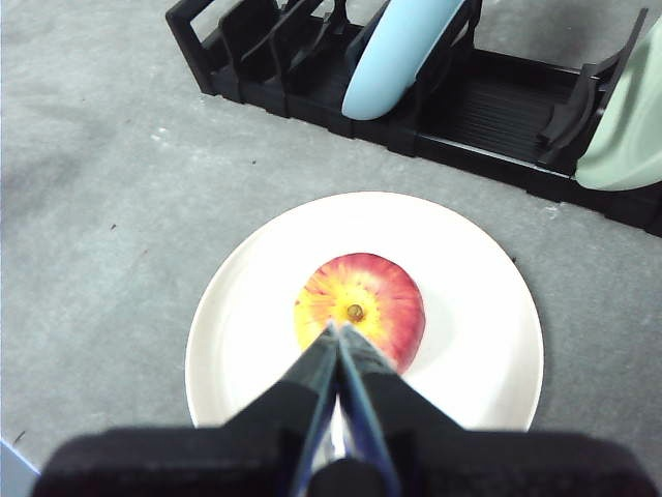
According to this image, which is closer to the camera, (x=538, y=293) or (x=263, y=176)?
(x=538, y=293)

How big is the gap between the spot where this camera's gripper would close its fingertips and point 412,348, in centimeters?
10.3

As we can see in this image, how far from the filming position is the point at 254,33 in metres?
0.43

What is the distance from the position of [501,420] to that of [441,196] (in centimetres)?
16.1

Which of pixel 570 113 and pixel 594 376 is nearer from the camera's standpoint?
pixel 594 376

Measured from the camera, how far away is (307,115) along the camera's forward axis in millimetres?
392

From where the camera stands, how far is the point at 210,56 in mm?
414

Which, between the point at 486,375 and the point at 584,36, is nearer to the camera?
the point at 486,375

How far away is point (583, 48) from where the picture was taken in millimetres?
398

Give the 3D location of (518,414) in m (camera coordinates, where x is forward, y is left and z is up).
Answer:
(0.234, -0.090, -0.084)

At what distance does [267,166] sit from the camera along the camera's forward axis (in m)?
0.38

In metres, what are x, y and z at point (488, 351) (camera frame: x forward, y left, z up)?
(0.265, -0.085, -0.059)

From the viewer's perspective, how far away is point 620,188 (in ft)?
0.81

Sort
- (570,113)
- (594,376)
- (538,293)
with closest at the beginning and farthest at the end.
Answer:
(594,376), (538,293), (570,113)

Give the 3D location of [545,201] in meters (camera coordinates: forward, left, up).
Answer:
(0.322, -0.142, 0.032)

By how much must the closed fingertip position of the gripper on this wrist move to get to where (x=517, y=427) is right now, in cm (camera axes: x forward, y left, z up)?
(9.6, -8.8, -6.2)

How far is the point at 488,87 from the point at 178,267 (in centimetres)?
28.3

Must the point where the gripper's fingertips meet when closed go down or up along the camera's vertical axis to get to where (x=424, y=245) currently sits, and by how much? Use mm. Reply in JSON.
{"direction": "up", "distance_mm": 27}

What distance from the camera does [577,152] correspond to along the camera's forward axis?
1.012 feet

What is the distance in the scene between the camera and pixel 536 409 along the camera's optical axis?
253 millimetres

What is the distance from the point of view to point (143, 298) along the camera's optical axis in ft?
1.08

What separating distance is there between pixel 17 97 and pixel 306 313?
1.474ft

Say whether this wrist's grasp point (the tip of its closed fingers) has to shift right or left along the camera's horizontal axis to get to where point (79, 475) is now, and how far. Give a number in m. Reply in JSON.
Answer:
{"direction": "left", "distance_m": 0.029}

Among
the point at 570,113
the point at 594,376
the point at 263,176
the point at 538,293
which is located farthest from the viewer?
the point at 263,176

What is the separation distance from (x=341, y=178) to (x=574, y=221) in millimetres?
166

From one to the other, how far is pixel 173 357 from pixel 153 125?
230mm

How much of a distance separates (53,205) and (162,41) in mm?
220
